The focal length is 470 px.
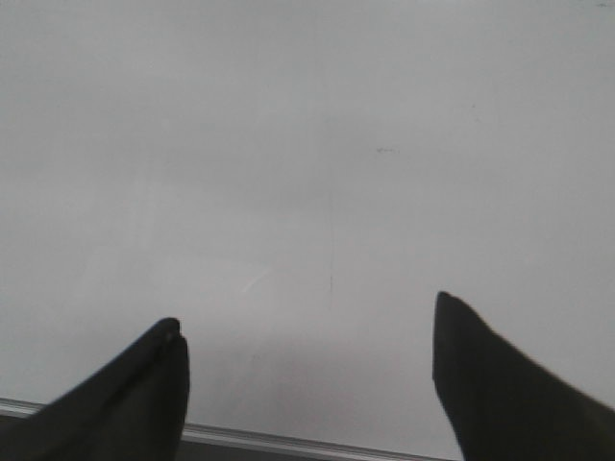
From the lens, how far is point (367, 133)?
0.27 meters

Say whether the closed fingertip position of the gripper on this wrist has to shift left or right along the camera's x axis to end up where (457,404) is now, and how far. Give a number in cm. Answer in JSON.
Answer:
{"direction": "right", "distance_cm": 3.0}

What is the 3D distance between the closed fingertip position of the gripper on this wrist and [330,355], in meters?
0.24

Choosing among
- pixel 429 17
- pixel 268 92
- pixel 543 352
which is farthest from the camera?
pixel 543 352

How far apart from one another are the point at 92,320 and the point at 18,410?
12.2 cm

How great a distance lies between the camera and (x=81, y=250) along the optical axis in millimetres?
322

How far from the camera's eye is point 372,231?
0.985 feet

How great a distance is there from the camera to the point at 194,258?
0.32m

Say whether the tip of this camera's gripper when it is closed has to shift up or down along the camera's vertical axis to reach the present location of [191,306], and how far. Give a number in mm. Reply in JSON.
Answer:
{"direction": "down", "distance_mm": 30}

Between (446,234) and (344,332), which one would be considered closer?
(446,234)

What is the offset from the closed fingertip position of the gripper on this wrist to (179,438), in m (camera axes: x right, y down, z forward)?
(-0.032, 0.018, -0.007)

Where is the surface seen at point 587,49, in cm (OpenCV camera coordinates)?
(14.8, -8.9, 25.0)

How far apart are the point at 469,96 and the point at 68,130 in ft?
0.77

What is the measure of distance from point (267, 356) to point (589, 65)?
0.27 meters

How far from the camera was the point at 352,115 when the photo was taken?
271 mm

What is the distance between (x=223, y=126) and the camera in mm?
279

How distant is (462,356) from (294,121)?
0.20 meters

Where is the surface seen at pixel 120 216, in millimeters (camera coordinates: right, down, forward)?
(-119, -2, 309)

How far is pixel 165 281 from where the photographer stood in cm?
32.8

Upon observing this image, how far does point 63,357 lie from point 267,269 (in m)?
0.18

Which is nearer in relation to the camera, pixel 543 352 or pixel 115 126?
pixel 115 126

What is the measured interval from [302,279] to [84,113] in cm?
16.9

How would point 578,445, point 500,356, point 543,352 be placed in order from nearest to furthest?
1. point 578,445
2. point 500,356
3. point 543,352

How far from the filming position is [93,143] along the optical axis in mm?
289

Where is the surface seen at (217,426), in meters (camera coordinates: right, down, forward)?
(-0.070, 0.166, 0.382)

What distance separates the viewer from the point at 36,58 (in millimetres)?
271

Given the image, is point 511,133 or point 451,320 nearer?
point 451,320
